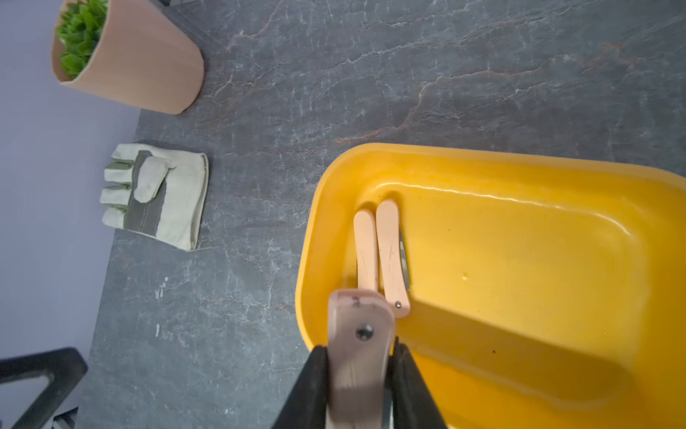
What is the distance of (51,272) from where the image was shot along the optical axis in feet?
1.440

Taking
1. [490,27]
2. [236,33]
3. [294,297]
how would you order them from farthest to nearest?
1. [236,33]
2. [294,297]
3. [490,27]

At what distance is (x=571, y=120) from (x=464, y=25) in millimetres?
123

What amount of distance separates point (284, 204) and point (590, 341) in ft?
0.958

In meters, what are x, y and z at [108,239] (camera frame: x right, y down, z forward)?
(-0.410, 0.040, 0.486)

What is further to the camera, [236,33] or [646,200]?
[236,33]

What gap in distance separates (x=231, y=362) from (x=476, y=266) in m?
0.297

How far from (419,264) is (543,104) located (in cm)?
15.9

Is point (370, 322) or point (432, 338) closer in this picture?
point (370, 322)

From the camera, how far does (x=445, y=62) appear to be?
247 millimetres

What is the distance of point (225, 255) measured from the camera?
0.350m

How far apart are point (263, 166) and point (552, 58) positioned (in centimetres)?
30.3

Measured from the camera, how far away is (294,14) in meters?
0.334

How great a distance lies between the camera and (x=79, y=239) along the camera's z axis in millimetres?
459

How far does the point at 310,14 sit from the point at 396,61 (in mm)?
136

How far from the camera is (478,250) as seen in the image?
21.8 cm

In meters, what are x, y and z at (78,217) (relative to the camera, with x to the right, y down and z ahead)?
(-0.430, 0.004, 0.453)

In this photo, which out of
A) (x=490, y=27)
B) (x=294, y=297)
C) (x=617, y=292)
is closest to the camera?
(x=617, y=292)

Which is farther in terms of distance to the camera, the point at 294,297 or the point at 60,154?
the point at 60,154

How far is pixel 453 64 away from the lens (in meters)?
0.243

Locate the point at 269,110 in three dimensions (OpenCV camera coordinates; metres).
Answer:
(-0.092, -0.122, 0.338)

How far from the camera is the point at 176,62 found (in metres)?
0.358

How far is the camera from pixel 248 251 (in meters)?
0.333
